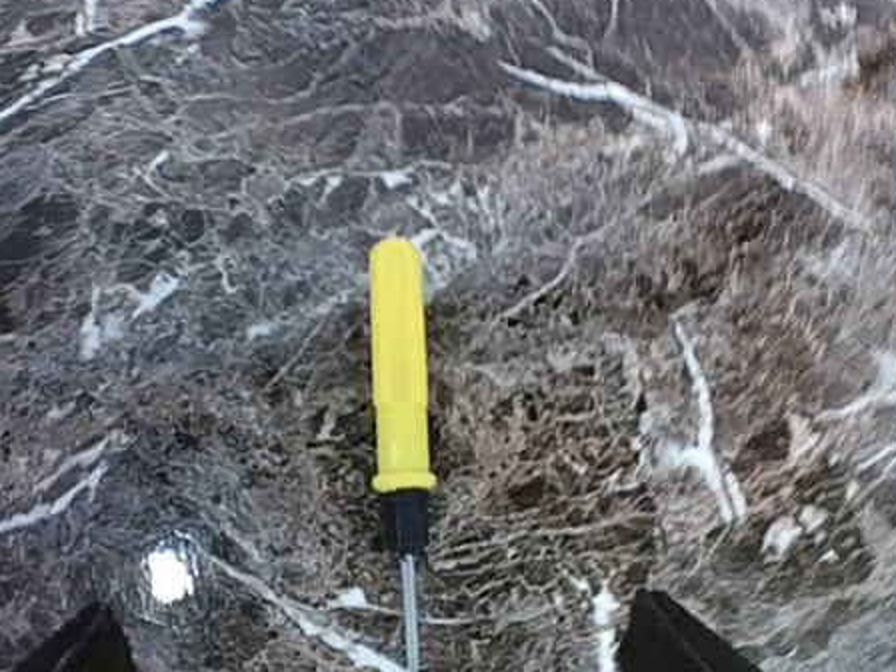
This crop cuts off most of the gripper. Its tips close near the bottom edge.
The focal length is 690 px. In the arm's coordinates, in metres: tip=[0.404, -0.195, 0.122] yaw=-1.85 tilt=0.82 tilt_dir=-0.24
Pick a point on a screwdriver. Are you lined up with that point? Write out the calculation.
Screwdriver: pixel (405, 483)
Spot straight below the gripper: (392, 595)
Error right in the image: about 0.005 m
Error up in the image: about 0.035 m
Image right, in the arm's axes = (cos(yaw), sin(yaw)) = (cos(-1.85), sin(-1.85)) = (-0.276, -0.961)
Image up, in the arm's axes = (-sin(yaw), cos(yaw)) = (0.961, -0.276)
Move = error right * image right + error up * image up = 0.005 * (-0.276, -0.961) + 0.035 * (0.961, -0.276) = (0.032, -0.014) m
New position = tip + move = (0.404, -0.195) + (0.032, -0.014) = (0.436, -0.209) m
Length of the move = sqrt(0.032^2 + (-0.014)^2) = 0.035 m
Lined up (within 0.02 m)? 0.035 >= 0.02, so no
